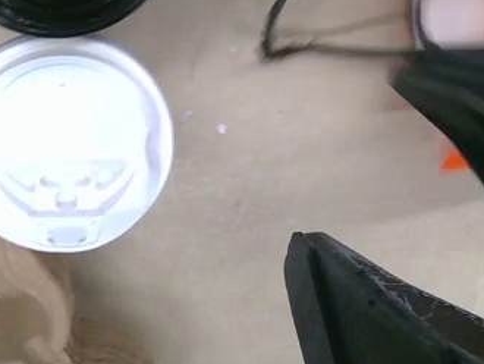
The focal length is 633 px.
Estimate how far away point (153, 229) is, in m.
0.363
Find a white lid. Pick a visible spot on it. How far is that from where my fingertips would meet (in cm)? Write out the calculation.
Where the fingertips would meet: at (121, 246), depth ≈ 14.8 cm
White lid: at (58, 143), depth ≈ 23.5 cm
Forward = object depth − fingertip depth = 23.5 − 14.8 = 8.7 cm
Right of the fingertips ≈ -2.8 cm
Down from the fingertips ≈ -2.4 cm
Distance = √(forward² + right² + down²) = √(8.7² + (-2.8)² + (-2.4)²) = 9.4 cm
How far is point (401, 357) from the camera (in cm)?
9.2
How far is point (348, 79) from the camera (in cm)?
35.6
